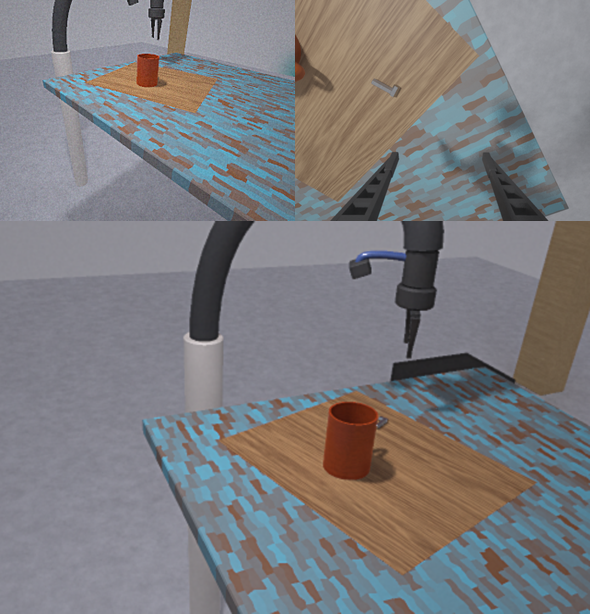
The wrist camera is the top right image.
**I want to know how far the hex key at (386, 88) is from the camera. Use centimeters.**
24.5

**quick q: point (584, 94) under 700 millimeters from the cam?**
no

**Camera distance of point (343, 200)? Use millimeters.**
349

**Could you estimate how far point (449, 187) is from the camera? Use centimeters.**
32.7

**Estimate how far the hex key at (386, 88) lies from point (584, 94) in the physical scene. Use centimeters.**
144.6

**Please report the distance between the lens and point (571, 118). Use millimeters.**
1270

